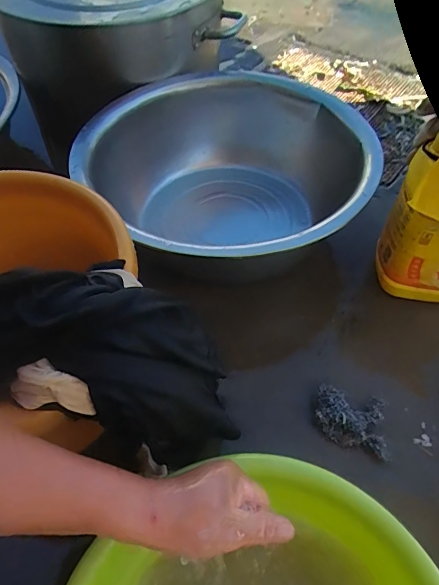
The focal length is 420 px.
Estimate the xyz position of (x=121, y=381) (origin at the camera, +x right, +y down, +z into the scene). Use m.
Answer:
(-0.084, 0.075, 0.357)

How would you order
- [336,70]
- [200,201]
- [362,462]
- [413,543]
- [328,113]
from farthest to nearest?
1. [336,70]
2. [200,201]
3. [328,113]
4. [362,462]
5. [413,543]

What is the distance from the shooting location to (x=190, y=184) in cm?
92.9

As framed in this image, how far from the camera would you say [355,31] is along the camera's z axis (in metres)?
1.46

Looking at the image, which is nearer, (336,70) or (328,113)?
(328,113)

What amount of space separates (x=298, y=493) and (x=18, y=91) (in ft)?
3.10

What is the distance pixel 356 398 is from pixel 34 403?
45.0cm

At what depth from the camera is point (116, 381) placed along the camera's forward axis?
0.36 m

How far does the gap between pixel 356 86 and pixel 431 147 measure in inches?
30.26

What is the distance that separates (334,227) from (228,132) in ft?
1.34

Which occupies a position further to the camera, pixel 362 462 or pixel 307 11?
pixel 307 11

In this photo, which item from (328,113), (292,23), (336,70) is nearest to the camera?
(328,113)

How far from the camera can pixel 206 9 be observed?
0.87 meters

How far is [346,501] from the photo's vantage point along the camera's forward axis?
417 mm

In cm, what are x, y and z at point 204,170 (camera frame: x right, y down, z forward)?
(-3.2, -27.1, 93.2)

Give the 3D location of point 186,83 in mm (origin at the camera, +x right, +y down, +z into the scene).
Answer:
(-68, -431, 866)

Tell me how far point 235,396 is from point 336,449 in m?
0.16

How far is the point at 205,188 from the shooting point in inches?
36.43

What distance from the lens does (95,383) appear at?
35.4cm

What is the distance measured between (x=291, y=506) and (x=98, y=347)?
0.871 feet

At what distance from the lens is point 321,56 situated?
4.365 feet

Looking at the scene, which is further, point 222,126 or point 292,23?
point 292,23

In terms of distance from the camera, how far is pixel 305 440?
59.9cm
